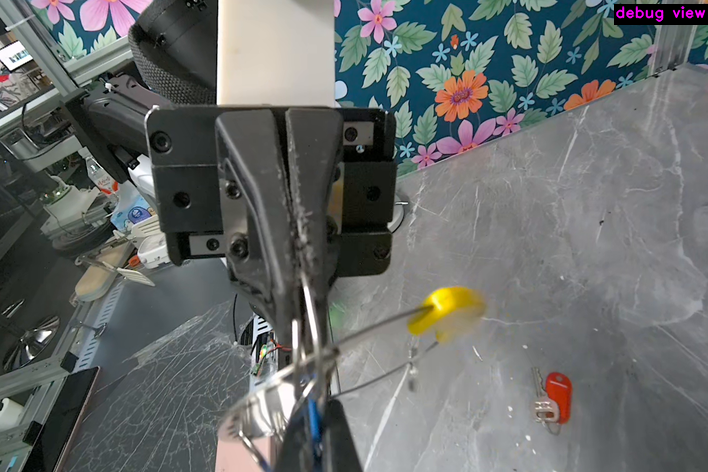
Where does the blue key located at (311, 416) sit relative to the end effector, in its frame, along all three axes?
right by 0.000 m, up by 0.016 m, back by 0.011 m
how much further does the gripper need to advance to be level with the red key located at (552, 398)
0.171 m
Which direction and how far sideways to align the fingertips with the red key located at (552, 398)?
right by 0.239 m
